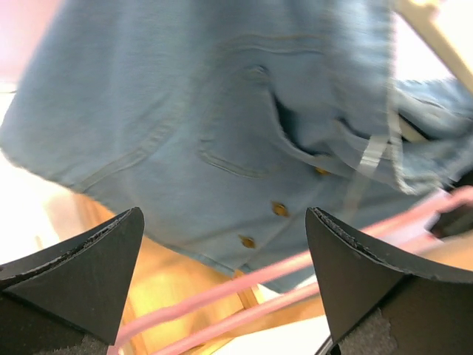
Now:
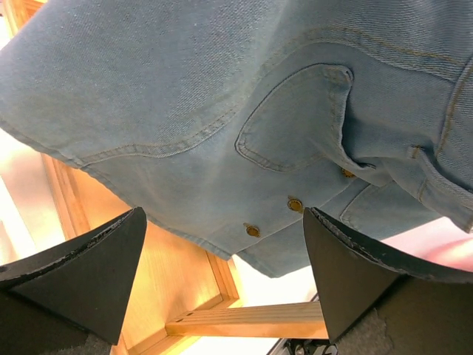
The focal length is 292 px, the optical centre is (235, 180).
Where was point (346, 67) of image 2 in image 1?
[259, 66]
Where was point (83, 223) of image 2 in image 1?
hidden
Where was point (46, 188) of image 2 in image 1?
[79, 224]
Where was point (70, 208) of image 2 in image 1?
hidden
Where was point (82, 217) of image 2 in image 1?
hidden
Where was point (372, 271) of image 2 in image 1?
on the gripper
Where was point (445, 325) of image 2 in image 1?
on the gripper
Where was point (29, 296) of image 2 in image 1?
on the gripper
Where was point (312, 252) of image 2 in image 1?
on the gripper
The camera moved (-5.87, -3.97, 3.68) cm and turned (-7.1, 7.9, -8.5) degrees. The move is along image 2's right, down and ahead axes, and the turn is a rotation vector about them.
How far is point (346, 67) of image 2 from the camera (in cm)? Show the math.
Same point in image 1: (259, 66)
Lens distortion: small
Corrected for the turn = (259, 66) rotated by (7.1, -7.9, 8.5) degrees = (239, 25)
Disparity in x = 239 - 346 = -107 px
Pixels from centre = 239 - 235 = 4 px
Depth = (focal length * move right - pixels from centre * move ahead) / disparity = (292 * (-5.87) - 4 * 3.68) / (-107) = (-1714.04 - 14.72) / (-107) = -1728.76 / (-107) = 16.2 cm
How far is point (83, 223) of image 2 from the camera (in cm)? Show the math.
Same point in image 1: hidden, so can't triangulate
Estimated depth: about 37.6 cm
